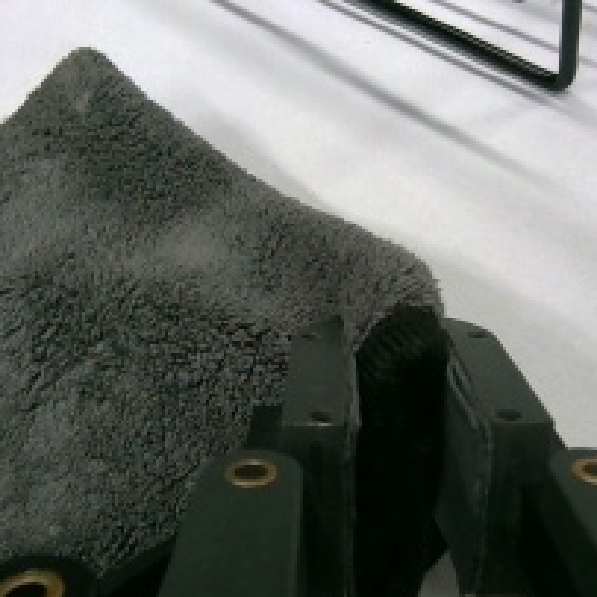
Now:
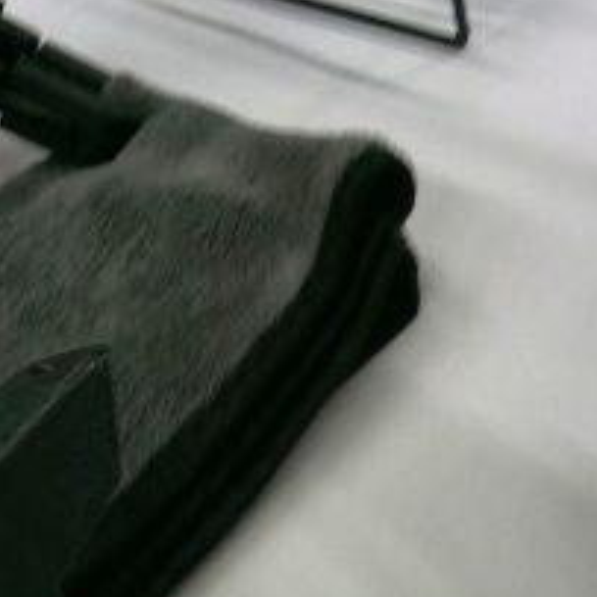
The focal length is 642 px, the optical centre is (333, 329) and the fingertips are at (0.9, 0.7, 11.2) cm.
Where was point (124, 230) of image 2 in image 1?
[74, 346]
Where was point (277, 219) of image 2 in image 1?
[300, 368]
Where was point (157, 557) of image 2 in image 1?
out of view
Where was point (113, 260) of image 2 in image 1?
[57, 393]
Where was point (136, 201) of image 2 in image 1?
[96, 297]
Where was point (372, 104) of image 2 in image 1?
[430, 157]
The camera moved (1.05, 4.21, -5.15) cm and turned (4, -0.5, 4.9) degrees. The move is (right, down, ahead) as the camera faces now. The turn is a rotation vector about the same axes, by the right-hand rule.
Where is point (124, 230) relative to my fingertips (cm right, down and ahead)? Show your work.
In image 1: (74, 346)
Lens distortion: small
With the camera's turn undone = (74, 346) rotated by (-4, 0.5, -4.9) degrees = (83, 413)
Shift in y = 413 - 230 = 183 px
Pixels from centre = 413 - 329 = 84 px
Depth = (focal length × move down - pixels from centre × move ahead) / shift = (642 × 4.21 - 84 × (-5.15)) / 183 = (2702.82 - (-432.6)) / 183 = 3135.42 / 183 = 17.1 cm
Right of the camera = (x - centre x) × depth / focal length = (124 - 333) × 17.1 / 642 = -5.6 cm
Down from the camera = (y - centre y) × depth / focal length = (230 - 329) × 17.1 / 642 = -2.6 cm
Offset = (right, down, depth) - fingertips = (-5.6, -2.6, 17.1) - (0.9, 0.7, 11.2) = (-6.5, -3.3, 5.9) cm
Is that point where the fingertips would close? no
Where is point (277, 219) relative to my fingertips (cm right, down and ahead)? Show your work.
In image 1: (300, 368)
Lens distortion: small
With the camera's turn undone = (300, 368) rotated by (-4, 0.5, -4.9) degrees = (311, 416)
Shift in y = 416 - 219 = 197 px
Pixels from centre = 416 - 329 = 87 px
Depth = (focal length × move down - pixels from centre × move ahead) / shift = (642 × 4.21 - 87 × (-5.15)) / 197 = (2702.82 - (-448.05)) / 197 = 3150.87 / 197 = 16.0 cm
Right of the camera = (x - centre x) × depth / focal length = (277 - 333) × 16.0 / 642 = -1.4 cm
Down from the camera = (y - centre y) × depth / focal length = (219 - 329) × 16.0 / 642 = -2.7 cm
Offset = (right, down, depth) - fingertips = (-1.4, -2.7, 16.0) - (0.9, 0.7, 11.2) = (-2.3, -3.4, 4.8) cm
Is that point where the fingertips would close? no
